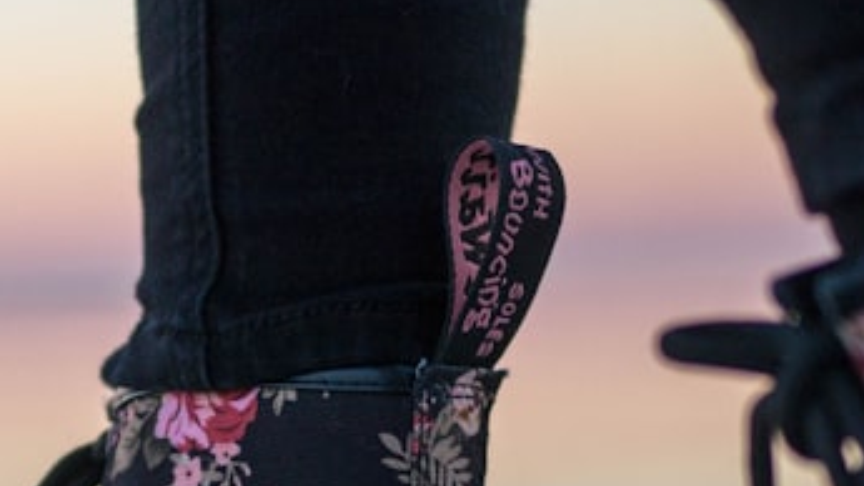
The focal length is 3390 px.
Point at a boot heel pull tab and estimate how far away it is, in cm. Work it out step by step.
Position in the image: (497, 244)
Edge pixels: (472, 367), (517, 146)
Size in the image = √((517 − 472)² + (367 − 146)²) = 226 px
Real size ≈ 4.7 cm
Distance from the camera = focal length × real size / size in the image = 3390 × 4.7 / 226 = 70.5 cm
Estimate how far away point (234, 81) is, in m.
0.72
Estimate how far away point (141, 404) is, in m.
0.75
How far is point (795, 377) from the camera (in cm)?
55.4
